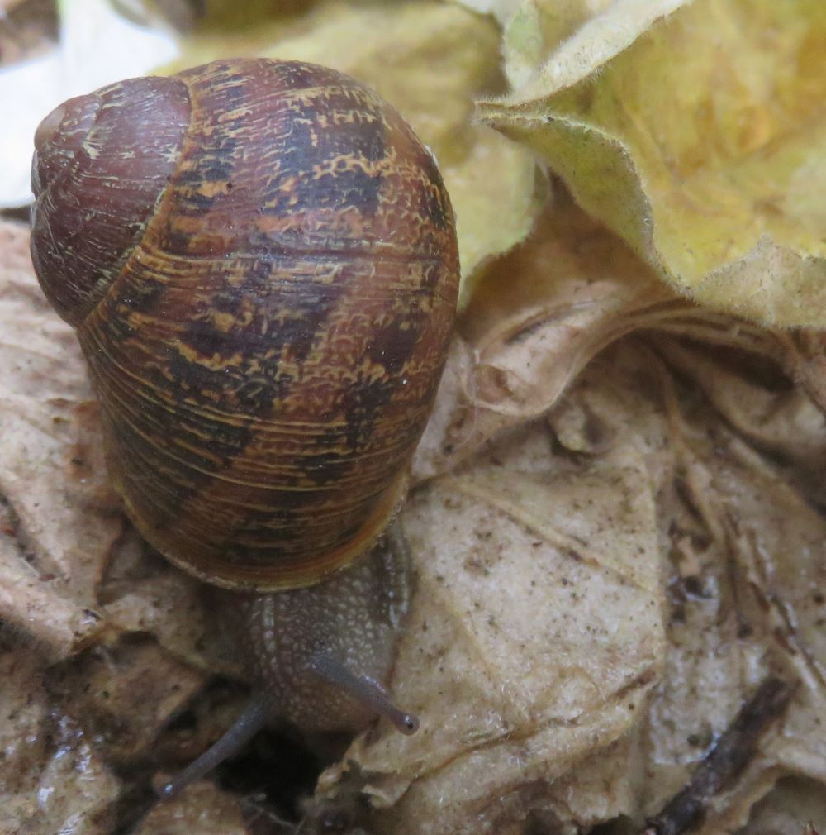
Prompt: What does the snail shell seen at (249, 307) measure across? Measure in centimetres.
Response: 2.9 cm

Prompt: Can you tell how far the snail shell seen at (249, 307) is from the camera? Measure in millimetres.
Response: 61 mm

